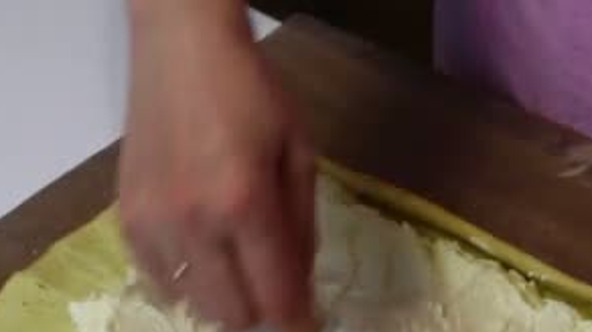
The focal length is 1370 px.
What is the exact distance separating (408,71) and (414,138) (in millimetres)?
56

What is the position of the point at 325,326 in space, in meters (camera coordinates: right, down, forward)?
(0.01, 0.08, 0.67)

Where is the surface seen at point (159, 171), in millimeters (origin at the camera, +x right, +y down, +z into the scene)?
(-56, 2, 570)

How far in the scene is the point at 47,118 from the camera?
2.71 ft

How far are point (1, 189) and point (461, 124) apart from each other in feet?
0.87

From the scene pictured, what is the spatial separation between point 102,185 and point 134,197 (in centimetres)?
21

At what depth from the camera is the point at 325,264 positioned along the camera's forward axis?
28.1 inches

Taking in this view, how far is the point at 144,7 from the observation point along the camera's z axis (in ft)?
2.08

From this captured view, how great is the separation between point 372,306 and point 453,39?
0.83 ft

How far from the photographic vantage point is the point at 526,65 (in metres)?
0.83

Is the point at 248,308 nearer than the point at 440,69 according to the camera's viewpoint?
Yes

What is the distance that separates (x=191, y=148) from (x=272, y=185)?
0.04 meters

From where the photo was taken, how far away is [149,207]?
563 millimetres

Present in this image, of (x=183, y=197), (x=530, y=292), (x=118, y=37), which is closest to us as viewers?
(x=183, y=197)

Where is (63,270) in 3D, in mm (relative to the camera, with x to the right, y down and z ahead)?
(-120, 54, 721)

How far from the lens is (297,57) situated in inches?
33.6

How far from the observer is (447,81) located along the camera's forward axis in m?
0.83

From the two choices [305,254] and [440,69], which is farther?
[440,69]

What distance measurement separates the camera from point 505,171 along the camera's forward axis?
77cm

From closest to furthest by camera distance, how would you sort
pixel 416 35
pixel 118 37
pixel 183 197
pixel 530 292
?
pixel 183 197, pixel 530 292, pixel 118 37, pixel 416 35

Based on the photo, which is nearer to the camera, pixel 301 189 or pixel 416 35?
pixel 301 189

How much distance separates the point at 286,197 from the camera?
0.58 meters

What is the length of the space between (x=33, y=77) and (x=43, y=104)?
0.03 m
